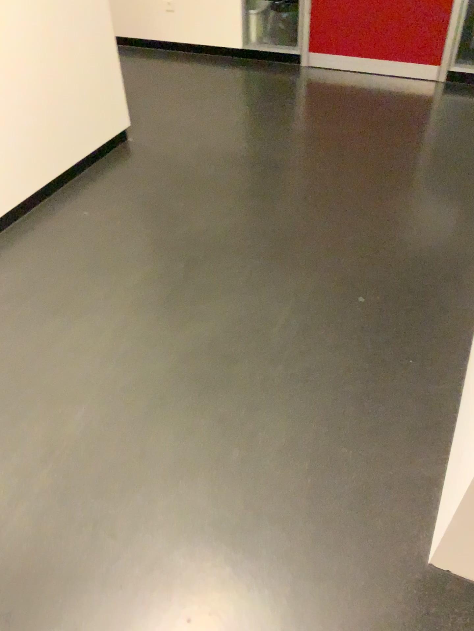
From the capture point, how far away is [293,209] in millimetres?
2527

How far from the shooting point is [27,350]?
189cm

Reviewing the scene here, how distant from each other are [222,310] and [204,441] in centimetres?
58

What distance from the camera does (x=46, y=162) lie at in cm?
256

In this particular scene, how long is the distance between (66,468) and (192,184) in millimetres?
1657

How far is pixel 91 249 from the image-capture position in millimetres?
2340

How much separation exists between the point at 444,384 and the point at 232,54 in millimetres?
3461

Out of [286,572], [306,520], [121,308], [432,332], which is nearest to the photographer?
[286,572]

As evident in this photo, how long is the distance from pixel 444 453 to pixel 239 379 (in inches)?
26.0

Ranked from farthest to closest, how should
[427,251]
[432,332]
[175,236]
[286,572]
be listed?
[175,236], [427,251], [432,332], [286,572]

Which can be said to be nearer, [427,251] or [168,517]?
[168,517]

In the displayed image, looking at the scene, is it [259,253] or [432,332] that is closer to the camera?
[432,332]

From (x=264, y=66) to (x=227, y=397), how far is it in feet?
10.4

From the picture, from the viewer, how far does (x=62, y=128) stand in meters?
2.60

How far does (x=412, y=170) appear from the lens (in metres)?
2.77

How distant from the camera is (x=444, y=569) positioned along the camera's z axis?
4.13 ft

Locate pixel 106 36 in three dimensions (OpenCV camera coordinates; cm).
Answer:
(-67, -140, 272)

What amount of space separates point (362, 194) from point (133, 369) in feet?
4.85

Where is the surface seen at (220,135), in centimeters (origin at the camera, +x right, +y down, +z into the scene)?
(-10, -104, 317)

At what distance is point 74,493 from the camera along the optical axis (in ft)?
4.83

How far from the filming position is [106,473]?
1.51m

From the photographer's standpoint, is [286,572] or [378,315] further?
[378,315]

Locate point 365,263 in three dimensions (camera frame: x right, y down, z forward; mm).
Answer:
(538, -188, 2189)
